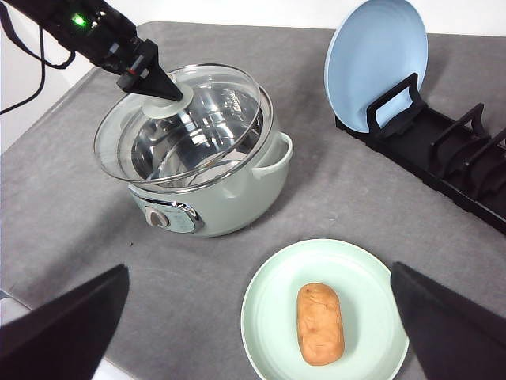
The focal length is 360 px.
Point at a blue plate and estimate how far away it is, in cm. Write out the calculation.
Location: (375, 58)
Opposite edges: (328, 99), (420, 19)
Size in pixels = √((420 − 328)² + (99 − 19)²) = 122 px
Physical size ≈ 19.1 cm
Distance = focal length × physical size / size in pixels = 360 × 19.1 / 122 = 56.4 cm
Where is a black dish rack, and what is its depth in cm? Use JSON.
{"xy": [443, 154], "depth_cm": 53.8}
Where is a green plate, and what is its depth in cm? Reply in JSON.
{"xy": [273, 317], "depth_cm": 46.0}
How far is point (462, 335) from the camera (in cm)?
7.9
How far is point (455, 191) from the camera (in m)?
0.491
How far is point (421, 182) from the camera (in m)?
0.535
